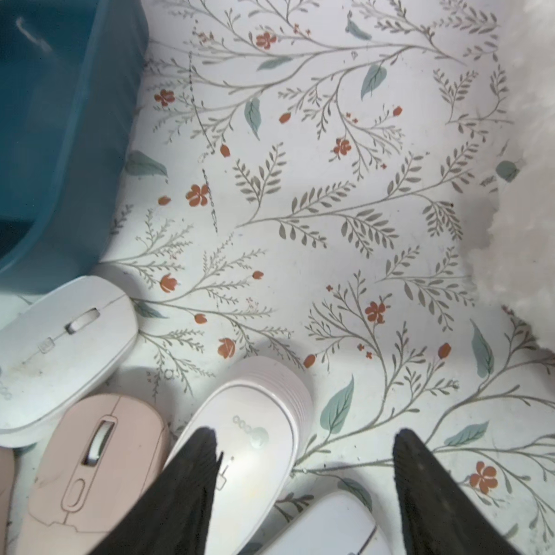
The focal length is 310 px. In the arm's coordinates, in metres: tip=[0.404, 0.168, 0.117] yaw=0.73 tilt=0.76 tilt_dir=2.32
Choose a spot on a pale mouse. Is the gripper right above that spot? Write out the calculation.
Pale mouse: at (254, 432)
Spot straight below the gripper: (308, 417)
Error right in the picture ≈ -0.027 m
Error up in the picture ≈ -0.005 m
Picture right, in the arm's axes = (cos(yaw), sin(yaw)) = (cos(0.73), sin(0.73)) = (0.745, 0.667)
Picture up, in the arm's axes = (-sin(yaw), cos(yaw)) = (-0.667, 0.745)
Move = error right · picture right + error up · picture up = -0.027 · (0.745, 0.667) + (-0.005) · (-0.667, 0.745) = (-0.017, -0.022) m
Goal = tip + move = (0.404, 0.168) + (-0.017, -0.022) = (0.387, 0.146) m
Length of the move = √((-0.017)² + (-0.022)²) = 0.028 m
Lined up (within 0.02 m)? 0.028 ≥ 0.02, so no
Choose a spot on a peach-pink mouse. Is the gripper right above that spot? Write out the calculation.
Peach-pink mouse: at (94, 461)
Spot straight below the gripper: (308, 417)
Error right in the picture ≈ -0.106 m
Error up in the picture ≈ -0.018 m
Picture right, in the arm's axes = (cos(yaw), sin(yaw)) = (cos(0.73), sin(0.73)) = (0.745, 0.667)
Picture up, in the arm's axes = (-sin(yaw), cos(yaw)) = (-0.667, 0.745)
Move = error right · picture right + error up · picture up = -0.106 · (0.745, 0.667) + (-0.018) · (-0.667, 0.745) = (-0.067, -0.084) m
Goal = tip + move = (0.404, 0.168) + (-0.067, -0.084) = (0.337, 0.084) m
Length of the move = √((-0.067)² + (-0.084)²) = 0.107 m
Lined up (within 0.02 m)? 0.107 ≥ 0.02, so no
